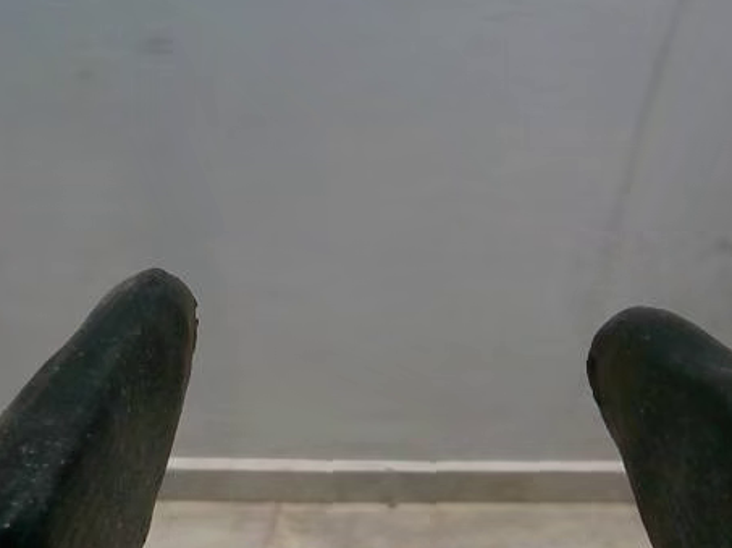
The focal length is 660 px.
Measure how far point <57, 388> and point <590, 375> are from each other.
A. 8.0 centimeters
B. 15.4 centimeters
A
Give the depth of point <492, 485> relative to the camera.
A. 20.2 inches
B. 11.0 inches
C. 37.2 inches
C
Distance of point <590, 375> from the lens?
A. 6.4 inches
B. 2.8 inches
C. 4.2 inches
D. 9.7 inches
C
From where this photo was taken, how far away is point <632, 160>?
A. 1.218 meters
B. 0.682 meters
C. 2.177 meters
B
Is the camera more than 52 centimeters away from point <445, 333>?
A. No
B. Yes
B
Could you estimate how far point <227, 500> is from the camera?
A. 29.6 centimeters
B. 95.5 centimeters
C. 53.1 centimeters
B
